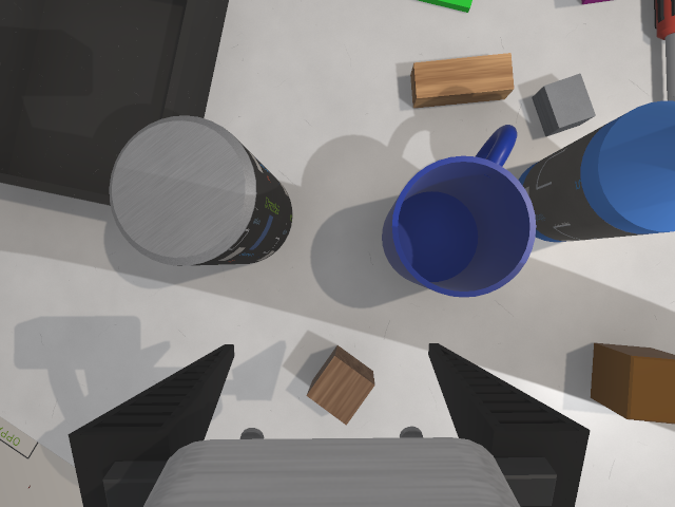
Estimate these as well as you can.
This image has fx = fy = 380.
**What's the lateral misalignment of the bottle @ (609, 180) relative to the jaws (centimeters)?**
13.0cm to the right.

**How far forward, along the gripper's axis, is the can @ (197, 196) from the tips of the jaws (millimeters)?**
Approximately 52mm.

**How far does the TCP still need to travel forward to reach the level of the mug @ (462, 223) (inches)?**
Approximately 5.6in.

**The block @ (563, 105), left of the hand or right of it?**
Right.

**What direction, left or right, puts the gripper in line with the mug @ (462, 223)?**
Right.

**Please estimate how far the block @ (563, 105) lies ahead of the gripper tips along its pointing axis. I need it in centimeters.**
Approximately 14.5cm.

